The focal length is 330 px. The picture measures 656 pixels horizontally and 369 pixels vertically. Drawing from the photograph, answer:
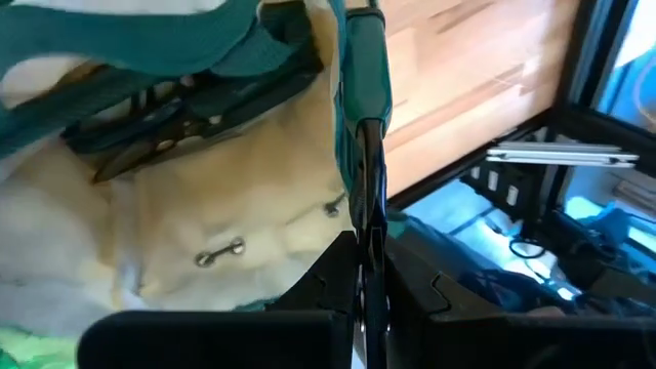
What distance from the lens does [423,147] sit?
376 millimetres

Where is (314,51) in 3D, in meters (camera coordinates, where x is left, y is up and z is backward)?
(0.011, 0.090, -0.219)

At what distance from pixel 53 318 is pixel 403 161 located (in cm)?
32.3

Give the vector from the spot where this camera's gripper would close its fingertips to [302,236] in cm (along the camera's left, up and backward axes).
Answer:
(2.6, -0.8, -7.5)

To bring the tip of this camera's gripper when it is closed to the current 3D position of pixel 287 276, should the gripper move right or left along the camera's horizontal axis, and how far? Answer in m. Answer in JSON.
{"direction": "left", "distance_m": 0.032}

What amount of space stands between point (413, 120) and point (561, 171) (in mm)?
328

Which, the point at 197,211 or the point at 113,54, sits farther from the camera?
the point at 197,211

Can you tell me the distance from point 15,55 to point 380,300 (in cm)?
11.1

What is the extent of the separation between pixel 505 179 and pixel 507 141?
16.2 centimetres

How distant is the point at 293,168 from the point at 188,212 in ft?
0.224

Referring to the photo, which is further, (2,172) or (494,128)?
(494,128)

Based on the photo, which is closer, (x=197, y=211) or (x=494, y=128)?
(x=197, y=211)

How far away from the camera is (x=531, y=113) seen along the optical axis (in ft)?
1.416

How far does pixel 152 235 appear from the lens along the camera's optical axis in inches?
7.29

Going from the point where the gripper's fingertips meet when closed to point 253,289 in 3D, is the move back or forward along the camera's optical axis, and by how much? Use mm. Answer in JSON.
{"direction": "forward", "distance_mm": 52}

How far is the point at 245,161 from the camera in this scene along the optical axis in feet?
0.731

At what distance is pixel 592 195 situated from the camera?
280.1 cm

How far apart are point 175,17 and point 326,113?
0.130 m

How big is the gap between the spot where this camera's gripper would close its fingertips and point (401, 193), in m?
0.309

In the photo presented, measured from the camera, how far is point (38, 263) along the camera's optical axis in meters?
0.127

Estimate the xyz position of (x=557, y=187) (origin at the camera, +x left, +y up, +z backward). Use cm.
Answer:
(-37.3, 0.1, -54.4)

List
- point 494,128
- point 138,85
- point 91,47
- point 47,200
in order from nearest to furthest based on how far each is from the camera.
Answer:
point 91,47 < point 47,200 < point 138,85 < point 494,128

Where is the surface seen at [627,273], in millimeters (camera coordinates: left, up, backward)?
(-433, -125, -480)

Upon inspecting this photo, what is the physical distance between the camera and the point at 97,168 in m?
0.211

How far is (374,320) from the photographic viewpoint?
81 millimetres

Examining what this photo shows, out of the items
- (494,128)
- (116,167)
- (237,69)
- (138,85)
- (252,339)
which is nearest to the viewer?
(252,339)

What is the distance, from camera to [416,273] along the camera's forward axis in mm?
75
